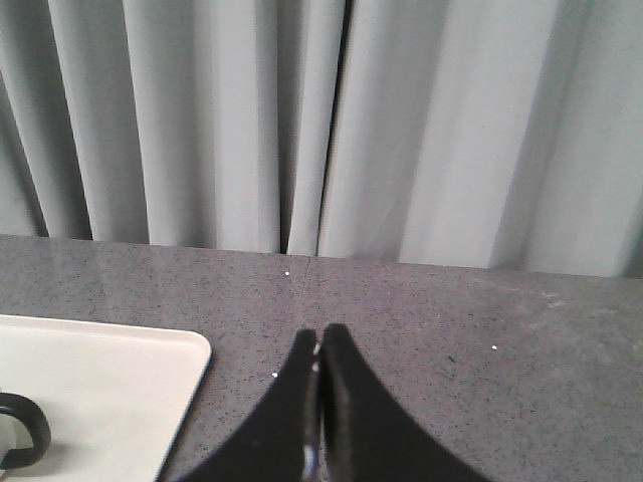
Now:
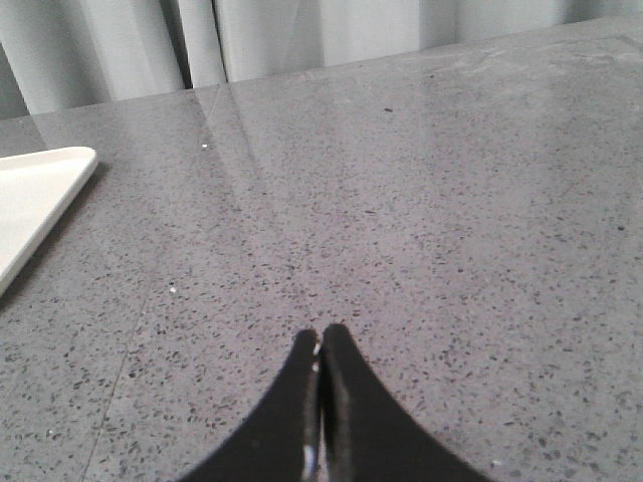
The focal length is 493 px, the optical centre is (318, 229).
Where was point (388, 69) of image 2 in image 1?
[457, 291]
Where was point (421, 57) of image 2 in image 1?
[488, 282]
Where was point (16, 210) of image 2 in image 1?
[143, 397]
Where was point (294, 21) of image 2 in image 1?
[385, 218]
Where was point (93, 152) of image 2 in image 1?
[208, 346]
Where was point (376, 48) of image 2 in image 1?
[449, 254]
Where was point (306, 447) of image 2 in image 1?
on the gripper
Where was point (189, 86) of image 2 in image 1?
[284, 252]
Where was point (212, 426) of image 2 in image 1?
out of view
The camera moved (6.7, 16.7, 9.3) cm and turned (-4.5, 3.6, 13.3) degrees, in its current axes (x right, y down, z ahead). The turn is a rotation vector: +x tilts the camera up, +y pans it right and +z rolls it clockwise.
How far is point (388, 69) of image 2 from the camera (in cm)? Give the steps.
Same point in image 1: (457, 291)
Lens distortion: small
Corrected for the turn = (457, 291) rotated by (4.5, -3.6, -13.3) degrees = (430, 222)
Disparity in y = 222 - 69 = 153 px
Pixels from centre = 222 - 229 = -7 px
Depth = (focal length · move down - pixels from centre · move ahead) / disparity = (493 · 16.7 - (-7) · 9.3) / 153 = (8233.1 - (-65.1)) / 153 = 8298.2 / 153 = 54.2 cm
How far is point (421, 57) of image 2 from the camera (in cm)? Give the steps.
Same point in image 1: (488, 282)
Lens distortion: small
Corrected for the turn = (488, 282) rotated by (4.5, -3.6, -13.3) degrees = (457, 207)
Disparity in y = 207 - 57 = 150 px
Pixels from centre = 207 - 229 = -22 px
Depth = (focal length · move down - pixels from centre · move ahead) / disparity = (493 · 16.7 - (-22) · 9.3) / 150 = (8233.1 - (-204.6)) / 150 = 8437.7 / 150 = 56.3 cm
